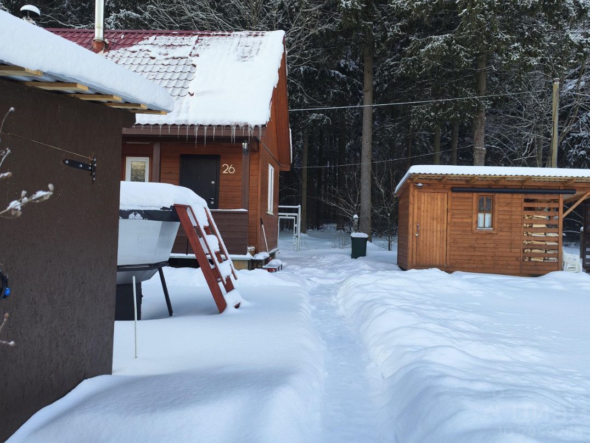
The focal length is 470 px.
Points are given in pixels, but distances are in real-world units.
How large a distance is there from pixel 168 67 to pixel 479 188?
28.6 ft

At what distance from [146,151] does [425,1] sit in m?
11.7

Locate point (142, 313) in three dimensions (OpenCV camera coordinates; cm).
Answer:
(-211, 128, 661)

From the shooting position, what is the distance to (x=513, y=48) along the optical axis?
15.8 meters

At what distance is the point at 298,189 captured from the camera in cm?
3198

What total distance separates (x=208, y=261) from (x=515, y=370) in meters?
3.68

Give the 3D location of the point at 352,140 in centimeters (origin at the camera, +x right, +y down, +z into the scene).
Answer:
(371, -523, 3029)

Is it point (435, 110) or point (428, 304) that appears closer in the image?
point (428, 304)

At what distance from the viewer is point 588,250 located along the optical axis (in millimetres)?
14462

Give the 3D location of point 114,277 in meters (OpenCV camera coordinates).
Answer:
(-1.45, 0.45, 3.86)

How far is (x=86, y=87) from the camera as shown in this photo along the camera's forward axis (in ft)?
8.94

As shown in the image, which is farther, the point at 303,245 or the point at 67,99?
the point at 303,245

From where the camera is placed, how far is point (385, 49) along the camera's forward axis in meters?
20.0

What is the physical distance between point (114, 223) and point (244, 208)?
22.9ft

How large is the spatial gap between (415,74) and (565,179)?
790 centimetres

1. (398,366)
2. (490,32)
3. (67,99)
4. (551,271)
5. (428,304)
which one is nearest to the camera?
(67,99)

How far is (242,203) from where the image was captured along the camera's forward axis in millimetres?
10812

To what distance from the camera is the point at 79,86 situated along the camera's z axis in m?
2.69

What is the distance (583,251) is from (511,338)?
11.8 metres

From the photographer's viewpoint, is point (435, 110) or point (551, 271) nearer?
point (551, 271)

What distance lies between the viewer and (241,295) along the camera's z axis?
24.1 ft

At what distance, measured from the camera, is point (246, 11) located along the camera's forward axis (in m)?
19.0

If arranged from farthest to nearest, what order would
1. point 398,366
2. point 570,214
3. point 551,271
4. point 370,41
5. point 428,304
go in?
point 570,214 > point 370,41 > point 551,271 > point 428,304 > point 398,366
